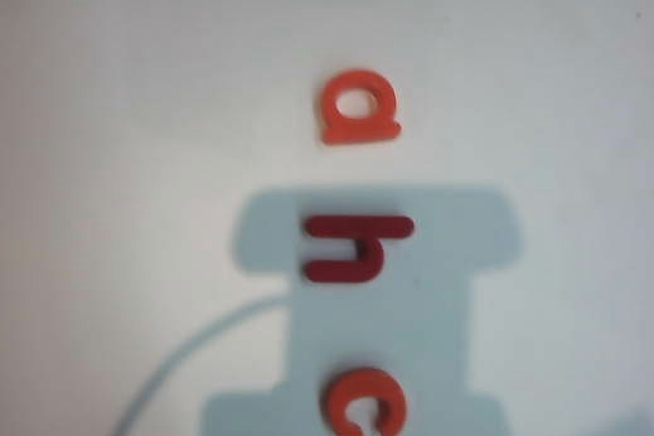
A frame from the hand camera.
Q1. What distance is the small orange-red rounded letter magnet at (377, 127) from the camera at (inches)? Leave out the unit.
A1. 6.8

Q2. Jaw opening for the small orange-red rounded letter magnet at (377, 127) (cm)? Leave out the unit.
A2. 2.3

